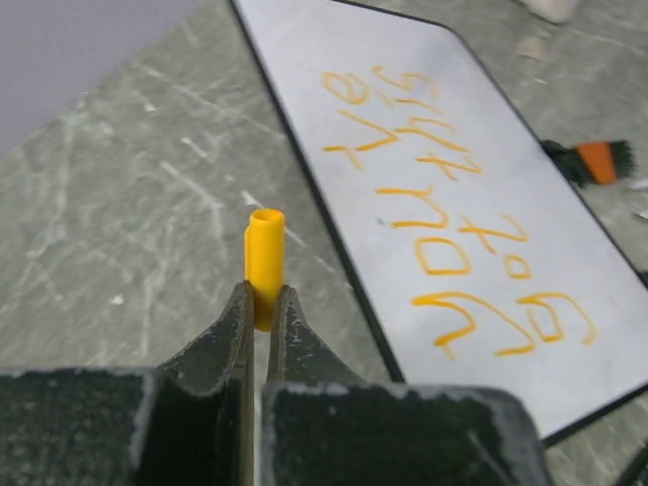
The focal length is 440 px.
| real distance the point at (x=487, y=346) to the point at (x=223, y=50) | 19.6 in |
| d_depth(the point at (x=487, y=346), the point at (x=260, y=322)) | 6.4 in |
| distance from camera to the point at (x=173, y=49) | 22.8 in |
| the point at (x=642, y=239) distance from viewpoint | 17.8 in |
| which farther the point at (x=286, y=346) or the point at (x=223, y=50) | the point at (x=223, y=50) |
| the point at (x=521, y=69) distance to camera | 21.2 in |
